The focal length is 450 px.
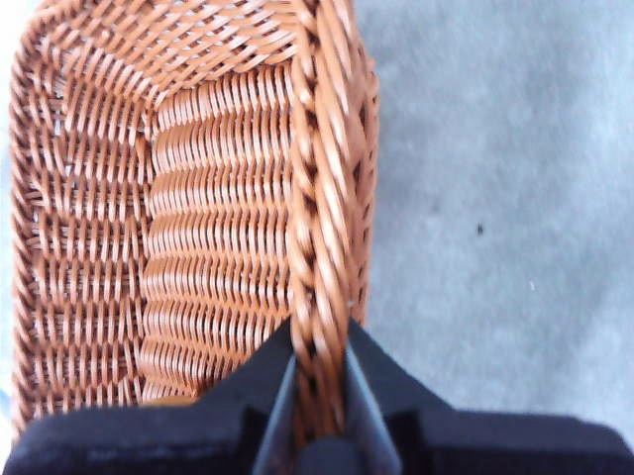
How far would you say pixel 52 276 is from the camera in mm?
204

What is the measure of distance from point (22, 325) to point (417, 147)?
20.5 centimetres

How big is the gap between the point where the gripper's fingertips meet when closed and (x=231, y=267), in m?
0.066

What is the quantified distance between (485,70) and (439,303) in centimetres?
12.1

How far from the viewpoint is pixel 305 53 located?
0.103 metres

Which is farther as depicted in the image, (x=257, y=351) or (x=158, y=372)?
(x=158, y=372)

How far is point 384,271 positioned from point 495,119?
0.095 m

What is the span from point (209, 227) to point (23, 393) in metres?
0.108

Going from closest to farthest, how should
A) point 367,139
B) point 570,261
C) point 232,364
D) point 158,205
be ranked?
1. point 367,139
2. point 232,364
3. point 570,261
4. point 158,205

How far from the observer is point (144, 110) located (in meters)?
0.229

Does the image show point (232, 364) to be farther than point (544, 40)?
No

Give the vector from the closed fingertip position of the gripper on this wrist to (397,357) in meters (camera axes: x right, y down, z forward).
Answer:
(0.037, 0.036, 0.095)

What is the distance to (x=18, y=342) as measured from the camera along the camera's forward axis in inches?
7.67

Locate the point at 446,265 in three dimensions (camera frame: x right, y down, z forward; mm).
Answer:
(61, 15, 224)

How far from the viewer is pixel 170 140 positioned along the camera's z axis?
0.223m

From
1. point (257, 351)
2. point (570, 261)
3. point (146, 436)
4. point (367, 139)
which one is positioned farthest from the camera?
point (570, 261)

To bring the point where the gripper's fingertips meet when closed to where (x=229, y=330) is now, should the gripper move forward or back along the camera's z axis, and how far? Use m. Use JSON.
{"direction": "forward", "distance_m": 0.049}

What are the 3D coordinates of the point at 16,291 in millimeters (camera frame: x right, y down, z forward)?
(-136, 24, 197)

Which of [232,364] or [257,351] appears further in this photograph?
[232,364]

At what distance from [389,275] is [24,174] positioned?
0.584 feet

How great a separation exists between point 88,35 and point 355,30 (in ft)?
0.459

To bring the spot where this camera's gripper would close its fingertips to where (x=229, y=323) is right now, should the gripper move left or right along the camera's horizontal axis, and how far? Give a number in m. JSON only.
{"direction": "left", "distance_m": 0.039}

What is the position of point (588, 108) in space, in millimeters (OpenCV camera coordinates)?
(122, -59, 208)

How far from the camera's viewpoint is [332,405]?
9.6cm

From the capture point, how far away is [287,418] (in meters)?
0.092

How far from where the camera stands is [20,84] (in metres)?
0.195

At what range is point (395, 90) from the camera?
247mm
